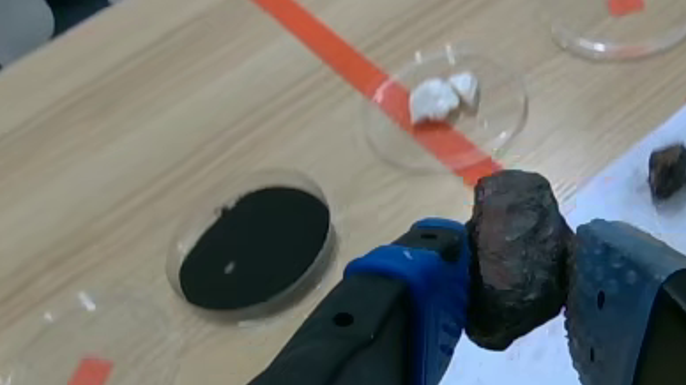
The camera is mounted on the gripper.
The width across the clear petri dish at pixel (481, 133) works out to 9.2 centimeters.
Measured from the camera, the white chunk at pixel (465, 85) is 38.0 centimeters away.
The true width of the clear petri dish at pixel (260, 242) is 8.7 centimeters.
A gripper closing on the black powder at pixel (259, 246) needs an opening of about 7.9 centimeters.
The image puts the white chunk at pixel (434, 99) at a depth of 37.7 centimeters.
